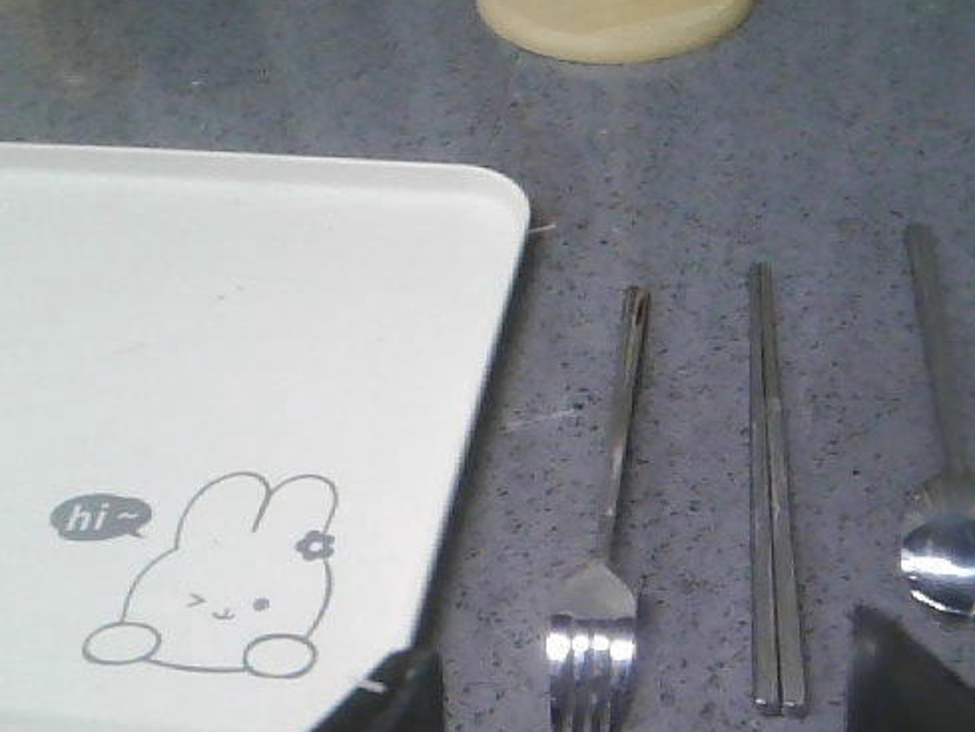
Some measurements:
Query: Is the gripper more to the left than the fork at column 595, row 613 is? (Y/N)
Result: N
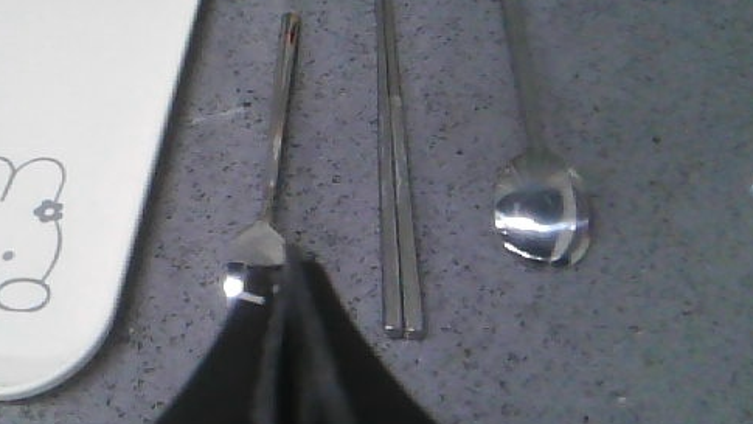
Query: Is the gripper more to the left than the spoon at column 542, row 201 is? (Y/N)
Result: Y
